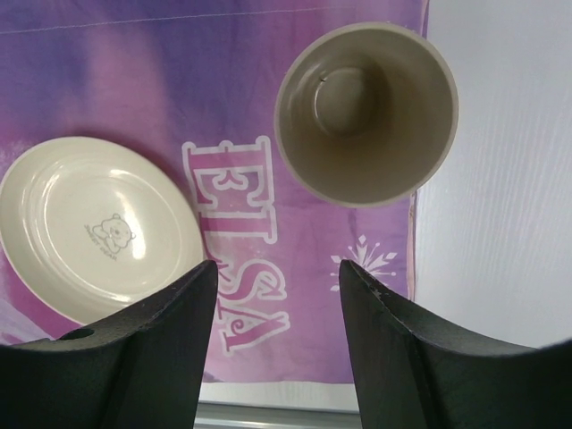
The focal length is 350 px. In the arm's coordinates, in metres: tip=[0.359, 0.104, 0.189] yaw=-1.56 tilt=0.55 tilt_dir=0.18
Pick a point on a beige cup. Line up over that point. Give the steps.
Beige cup: at (366, 113)
Where the gripper would land: (298, 180)
Offset right in the image ≈ 0.054 m
Offset up in the image ≈ 0.056 m
Image right, in the arm's axes = (cos(yaw), sin(yaw)) = (cos(-1.56), sin(-1.56)) = (0.011, -1.000)
Image up, in the arm's axes = (-sin(yaw), cos(yaw)) = (1.000, 0.011)
Move = offset right * image right + offset up * image up = 0.054 * (0.011, -1.000) + 0.056 * (1.000, 0.011) = (0.057, -0.053) m
New position = tip + move = (0.359, 0.104) + (0.057, -0.053) = (0.416, 0.051) m
Distance to move = sqrt(0.057^2 + (-0.053)^2) = 0.078 m
Already lined up (within 0.02 m)? 0.078 >= 0.02, so no
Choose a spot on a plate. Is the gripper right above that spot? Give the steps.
Plate: at (100, 231)
Where the gripper would land: (298, 180)
Offset right in the image ≈ -0.194 m
Offset up in the image ≈ -0.060 m
Image right, in the arm's axes = (cos(yaw), sin(yaw)) = (cos(-1.56), sin(-1.56)) = (0.011, -1.000)
Image up, in the arm's axes = (-sin(yaw), cos(yaw)) = (1.000, 0.011)
Move = offset right * image right + offset up * image up = -0.194 * (0.011, -1.000) + (-0.060) * (1.000, 0.011) = (-0.062, 0.193) m
New position = tip + move = (0.359, 0.104) + (-0.062, 0.193) = (0.297, 0.297) m
Distance to move = sqrt((-0.062)^2 + 0.193^2) = 0.203 m
Lined up (within 0.02 m)? 0.203 >= 0.02, so no
